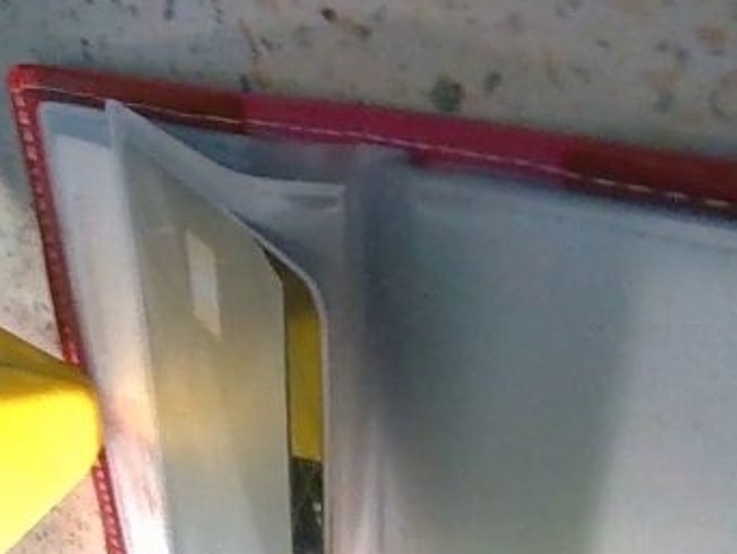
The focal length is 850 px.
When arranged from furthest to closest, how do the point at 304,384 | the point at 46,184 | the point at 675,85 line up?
the point at 46,184
the point at 304,384
the point at 675,85

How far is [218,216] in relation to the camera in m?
0.104

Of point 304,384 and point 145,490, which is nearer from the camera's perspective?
point 304,384

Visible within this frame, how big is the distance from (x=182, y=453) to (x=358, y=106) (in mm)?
69

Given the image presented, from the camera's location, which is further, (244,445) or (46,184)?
(46,184)

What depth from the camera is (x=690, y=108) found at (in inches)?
2.70

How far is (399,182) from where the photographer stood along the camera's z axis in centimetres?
8.7

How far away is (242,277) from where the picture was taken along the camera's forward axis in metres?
0.103

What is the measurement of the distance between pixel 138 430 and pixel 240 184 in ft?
0.217

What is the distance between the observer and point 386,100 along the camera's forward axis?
0.090 m

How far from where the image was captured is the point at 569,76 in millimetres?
75

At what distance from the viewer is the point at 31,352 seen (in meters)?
0.142

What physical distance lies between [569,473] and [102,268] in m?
0.086

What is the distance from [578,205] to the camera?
75 millimetres

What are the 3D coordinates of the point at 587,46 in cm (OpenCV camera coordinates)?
(1.8, -1.9, 7.3)

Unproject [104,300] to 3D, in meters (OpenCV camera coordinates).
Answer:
(-0.045, 0.004, 0.140)

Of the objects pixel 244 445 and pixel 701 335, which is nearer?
pixel 701 335

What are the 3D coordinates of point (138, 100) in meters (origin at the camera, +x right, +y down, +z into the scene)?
(-0.033, -0.025, 0.120)

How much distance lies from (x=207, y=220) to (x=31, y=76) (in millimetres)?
56

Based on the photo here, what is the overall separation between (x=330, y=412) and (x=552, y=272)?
3.4cm

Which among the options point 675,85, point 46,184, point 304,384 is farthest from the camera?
point 46,184

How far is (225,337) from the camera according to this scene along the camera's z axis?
4.38 inches
